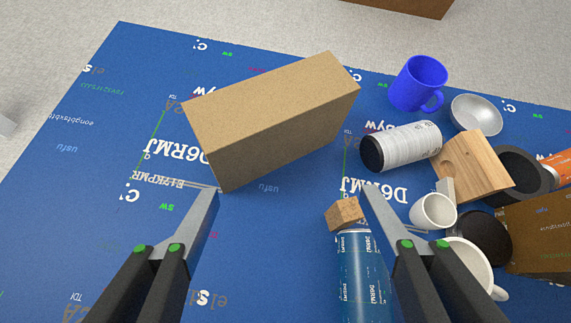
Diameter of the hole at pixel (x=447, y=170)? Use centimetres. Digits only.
3.5

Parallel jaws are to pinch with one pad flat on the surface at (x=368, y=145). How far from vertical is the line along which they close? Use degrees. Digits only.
90

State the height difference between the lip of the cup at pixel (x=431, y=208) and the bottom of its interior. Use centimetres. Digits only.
4.8

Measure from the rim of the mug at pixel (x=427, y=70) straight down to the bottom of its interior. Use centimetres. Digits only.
7.3

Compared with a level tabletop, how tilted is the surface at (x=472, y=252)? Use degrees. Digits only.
89

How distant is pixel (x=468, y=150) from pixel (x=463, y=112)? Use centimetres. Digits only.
18.4

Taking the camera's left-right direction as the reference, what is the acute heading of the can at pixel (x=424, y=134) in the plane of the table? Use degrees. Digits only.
19

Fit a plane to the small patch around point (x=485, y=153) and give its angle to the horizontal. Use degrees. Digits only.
0

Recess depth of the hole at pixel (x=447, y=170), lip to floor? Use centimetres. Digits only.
1.1

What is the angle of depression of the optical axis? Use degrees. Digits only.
64

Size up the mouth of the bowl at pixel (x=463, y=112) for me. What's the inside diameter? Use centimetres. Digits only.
9.7

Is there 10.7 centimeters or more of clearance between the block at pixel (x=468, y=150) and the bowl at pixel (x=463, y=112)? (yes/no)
No.

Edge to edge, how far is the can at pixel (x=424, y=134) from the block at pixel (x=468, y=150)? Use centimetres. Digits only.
0.5

